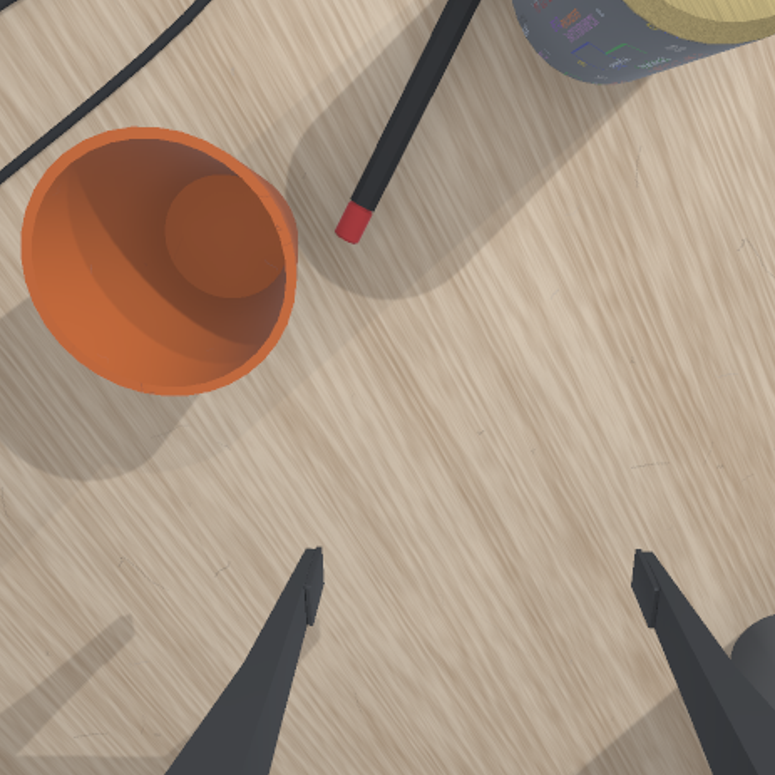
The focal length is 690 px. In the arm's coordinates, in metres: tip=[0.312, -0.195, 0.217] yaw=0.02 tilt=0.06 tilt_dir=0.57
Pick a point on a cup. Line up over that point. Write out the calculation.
Cup: pixel (159, 260)
Spot straight below the gripper: (449, 397)
Error right in the image ≈ -0.112 m
Error up in the image ≈ 0.060 m
Image right, in the arm's axes = (cos(yaw), sin(yaw)) = (cos(0.02), sin(0.02)) = (1.000, 0.020)
Image up, in the arm's axes = (-sin(yaw), cos(yaw)) = (-0.020, 1.000)
Move = error right · image right + error up · image up = -0.112 · (1.000, 0.020) + 0.060 · (-0.020, 1.000) = (-0.113, 0.058) m
Target = tip + move = (0.312, -0.195) + (-0.113, 0.058) = (0.199, -0.137) m
Length of the move = √((-0.113)² + 0.058²) = 0.127 m
Lined up already (within 0.02 m)? 0.127 ≥ 0.02, so no
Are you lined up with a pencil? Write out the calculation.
Pencil: pixel (412, 106)
Spot straight below the gripper: (449, 397)
Error right in the image ≈ -0.016 m
Error up in the image ≈ 0.116 m
Image right, in the arm's axes = (cos(yaw), sin(yaw)) = (cos(0.02), sin(0.02)) = (1.000, 0.020)
Image up, in the arm's axes = (-sin(yaw), cos(yaw)) = (-0.020, 1.000)
Move = error right · image right + error up · image up = -0.016 · (1.000, 0.020) + 0.116 · (-0.020, 1.000) = (-0.018, 0.116) m
Target = tip + move = (0.312, -0.195) + (-0.018, 0.116) = (0.294, -0.079) m
Length of the move = √((-0.018)² + 0.116²) = 0.117 m
Lined up (within 0.02 m)? 0.117 ≥ 0.02, so no
